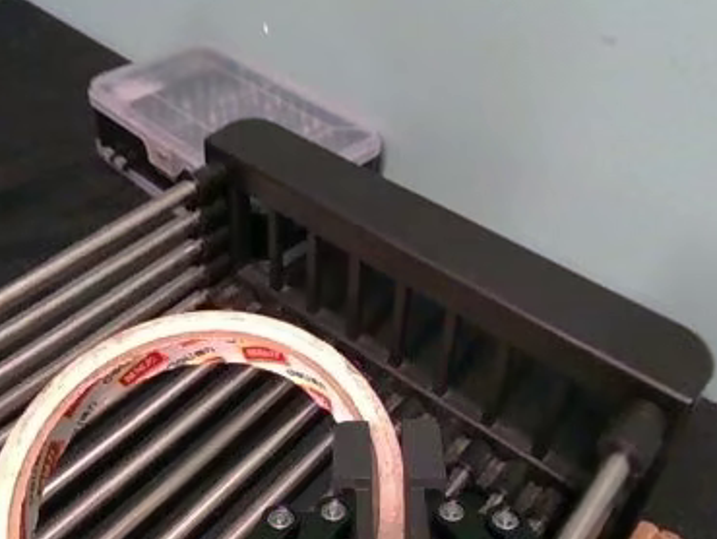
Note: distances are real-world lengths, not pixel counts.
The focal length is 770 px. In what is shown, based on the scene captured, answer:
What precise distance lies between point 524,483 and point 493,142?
0.159m

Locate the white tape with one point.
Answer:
(181, 392)

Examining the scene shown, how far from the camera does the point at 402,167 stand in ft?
1.386

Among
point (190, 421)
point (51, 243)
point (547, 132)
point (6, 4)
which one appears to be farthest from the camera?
point (6, 4)

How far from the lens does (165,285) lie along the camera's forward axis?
344mm

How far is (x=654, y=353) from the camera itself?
0.809 feet

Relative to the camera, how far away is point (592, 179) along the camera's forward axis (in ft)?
1.102

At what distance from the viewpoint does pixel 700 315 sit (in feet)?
1.092

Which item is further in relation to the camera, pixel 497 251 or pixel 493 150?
pixel 493 150

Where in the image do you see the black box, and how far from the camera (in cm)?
(452,260), 27.9 cm

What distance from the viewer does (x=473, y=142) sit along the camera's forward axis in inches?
14.79

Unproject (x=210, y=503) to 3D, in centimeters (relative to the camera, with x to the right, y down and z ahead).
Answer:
(-5.4, 8.4, 28.2)

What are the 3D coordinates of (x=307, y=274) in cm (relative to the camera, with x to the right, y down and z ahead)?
(-2.4, 0.2, 36.3)

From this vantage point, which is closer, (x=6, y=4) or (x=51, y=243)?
(x=51, y=243)

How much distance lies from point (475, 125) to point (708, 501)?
7.54 inches

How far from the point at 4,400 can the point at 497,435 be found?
0.621ft

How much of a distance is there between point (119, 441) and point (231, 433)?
0.142 ft

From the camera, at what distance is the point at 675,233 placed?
32.0 cm

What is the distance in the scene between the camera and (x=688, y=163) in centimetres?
29.9
